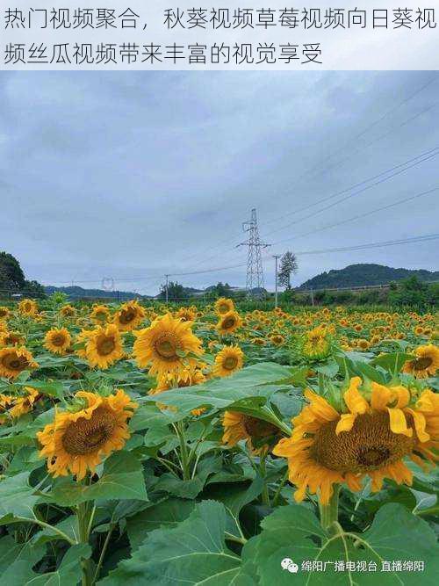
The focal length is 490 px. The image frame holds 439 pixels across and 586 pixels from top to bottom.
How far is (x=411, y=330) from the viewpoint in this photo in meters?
10.2

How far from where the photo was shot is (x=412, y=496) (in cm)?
118

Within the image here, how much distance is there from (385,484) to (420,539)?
0.50 metres

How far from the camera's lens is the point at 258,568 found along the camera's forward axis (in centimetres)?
85

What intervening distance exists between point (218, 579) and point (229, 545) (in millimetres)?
250

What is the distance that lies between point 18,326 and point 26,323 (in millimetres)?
348

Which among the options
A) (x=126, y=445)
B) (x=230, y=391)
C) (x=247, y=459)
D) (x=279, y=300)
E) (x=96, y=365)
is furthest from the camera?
(x=279, y=300)

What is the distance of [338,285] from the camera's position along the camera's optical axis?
67500mm

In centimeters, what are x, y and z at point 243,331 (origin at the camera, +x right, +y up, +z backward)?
(36, -57, -725)

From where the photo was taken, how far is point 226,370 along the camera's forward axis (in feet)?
9.38

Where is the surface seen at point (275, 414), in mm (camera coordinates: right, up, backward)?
(151, -327, -1318)

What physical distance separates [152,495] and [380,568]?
30.6 inches

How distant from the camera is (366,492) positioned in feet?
4.23

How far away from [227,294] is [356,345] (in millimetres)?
30091

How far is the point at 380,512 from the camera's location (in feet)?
3.18

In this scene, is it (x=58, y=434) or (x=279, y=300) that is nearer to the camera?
(x=58, y=434)

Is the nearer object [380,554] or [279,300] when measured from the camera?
[380,554]

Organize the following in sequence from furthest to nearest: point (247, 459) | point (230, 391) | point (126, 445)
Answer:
point (247, 459)
point (126, 445)
point (230, 391)

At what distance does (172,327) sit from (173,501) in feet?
3.01

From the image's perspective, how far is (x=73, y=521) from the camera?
1403 mm

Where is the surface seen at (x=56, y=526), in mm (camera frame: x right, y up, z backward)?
(-471, -675, -1411)

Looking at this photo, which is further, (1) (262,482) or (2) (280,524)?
(1) (262,482)

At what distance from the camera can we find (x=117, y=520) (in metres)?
1.34
